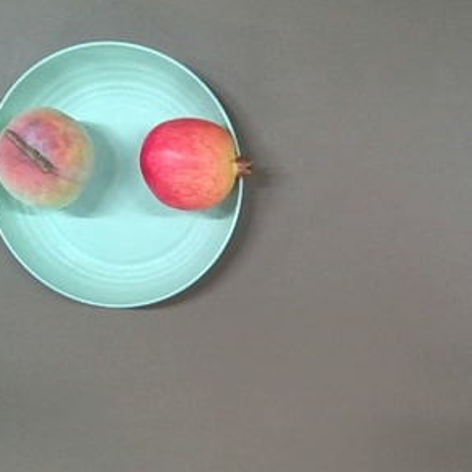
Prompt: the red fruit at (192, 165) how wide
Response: About 8 centimetres.

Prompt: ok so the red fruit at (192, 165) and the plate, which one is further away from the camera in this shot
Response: The plate.

